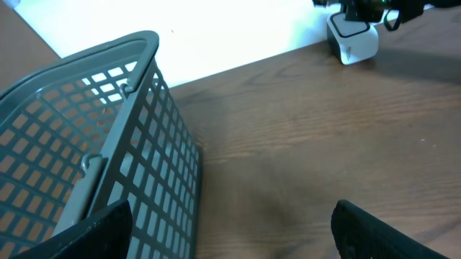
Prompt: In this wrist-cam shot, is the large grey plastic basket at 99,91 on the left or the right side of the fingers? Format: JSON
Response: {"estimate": "left"}

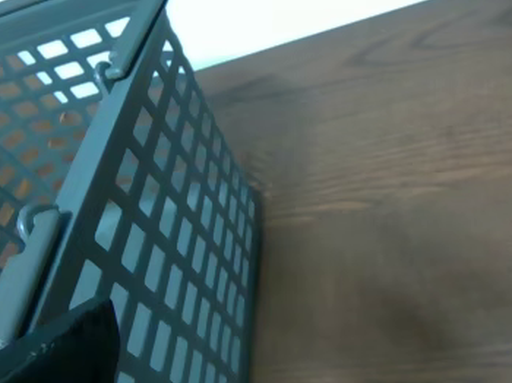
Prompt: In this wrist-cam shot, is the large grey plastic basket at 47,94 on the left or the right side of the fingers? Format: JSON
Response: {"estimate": "left"}

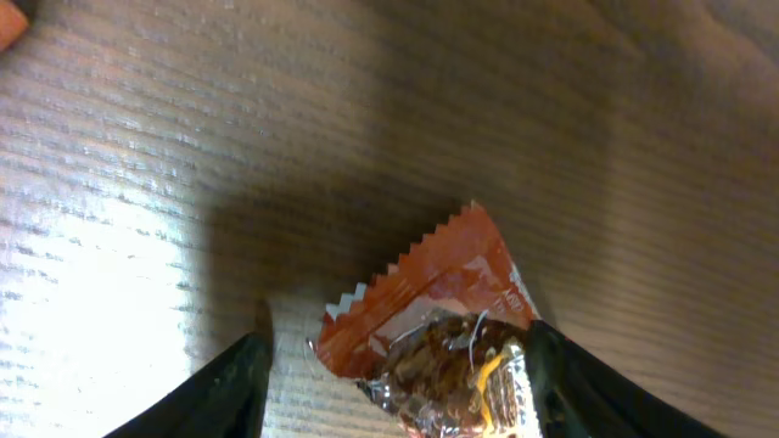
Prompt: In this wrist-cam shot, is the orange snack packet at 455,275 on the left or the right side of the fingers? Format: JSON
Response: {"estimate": "right"}

